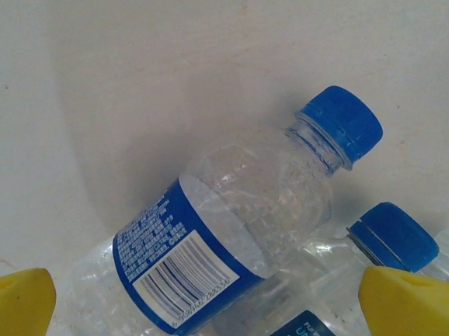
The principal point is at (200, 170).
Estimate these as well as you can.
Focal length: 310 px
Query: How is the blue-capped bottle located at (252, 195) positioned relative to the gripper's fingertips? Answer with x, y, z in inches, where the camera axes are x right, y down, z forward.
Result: (0.7, -1.0, 0.5)
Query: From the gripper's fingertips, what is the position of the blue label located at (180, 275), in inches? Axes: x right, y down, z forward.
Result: (-0.3, 0.1, 0.6)
